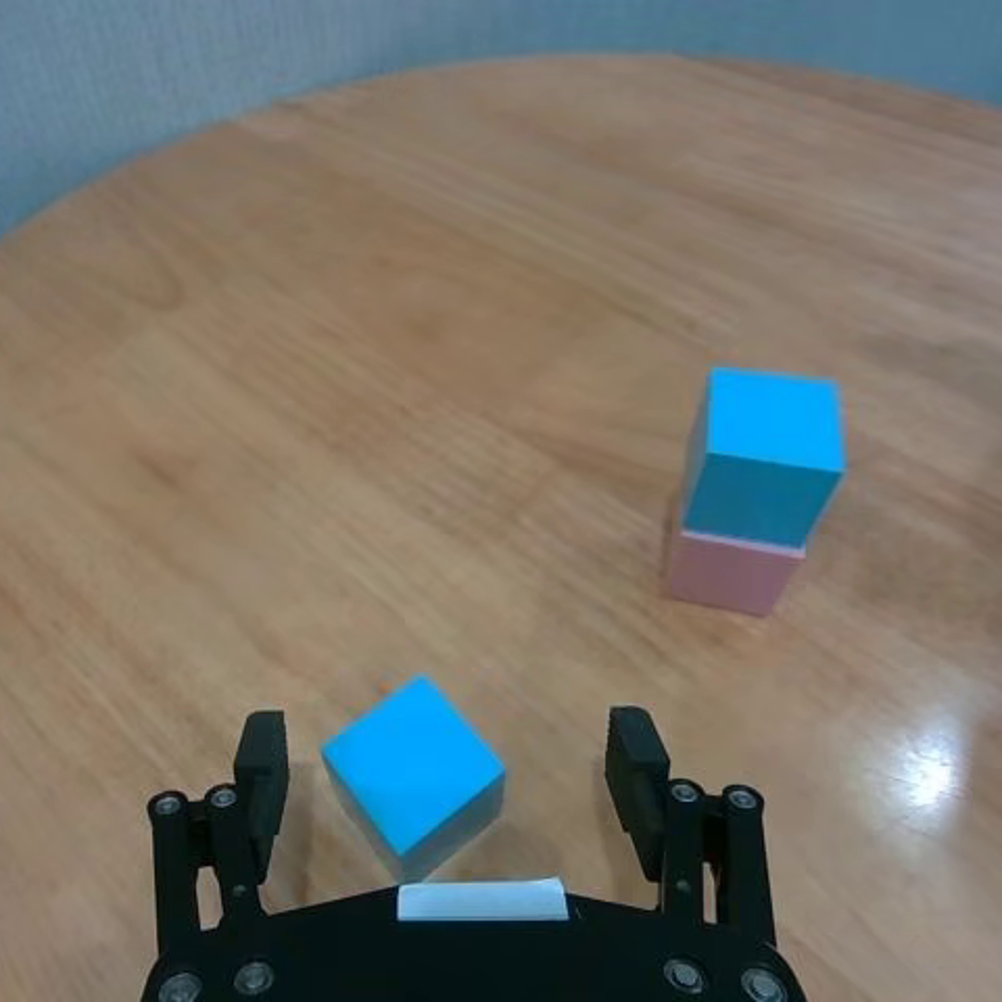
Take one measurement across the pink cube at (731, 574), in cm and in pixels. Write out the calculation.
True size ≈ 3.0 cm
Edge pixels: (668, 565), (786, 582)
Size in the image = sqrt((786 - 668)^2 + (582 - 565)^2) = 119 px
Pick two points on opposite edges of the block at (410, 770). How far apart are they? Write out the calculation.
True size ≈ 3.6 cm
Edge pixels: (368, 714), (464, 840)
Size in the image = sqrt((464 - 368)^2 + (840 - 714)^2) = 158 px
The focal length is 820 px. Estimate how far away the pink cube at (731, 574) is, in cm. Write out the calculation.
Distance from the camera = focal length * true size / size in the image = 820 * 3.0 / 119 = 20.7 cm
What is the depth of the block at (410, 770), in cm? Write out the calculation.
Distance from the camera = focal length * true size / size in the image = 820 * 3.6 / 158 = 18.7 cm
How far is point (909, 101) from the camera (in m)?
0.390
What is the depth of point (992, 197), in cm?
34.0
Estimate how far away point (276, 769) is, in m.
0.162
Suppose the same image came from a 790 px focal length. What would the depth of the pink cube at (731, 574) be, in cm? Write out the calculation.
Distance from the camera = focal length * true size / size in the image = 790 * 3.0 / 119 = 19.9 cm
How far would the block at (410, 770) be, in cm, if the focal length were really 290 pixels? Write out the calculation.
Distance from the camera = focal length * true size / size in the image = 290 * 3.6 / 158 = 6.6 cm
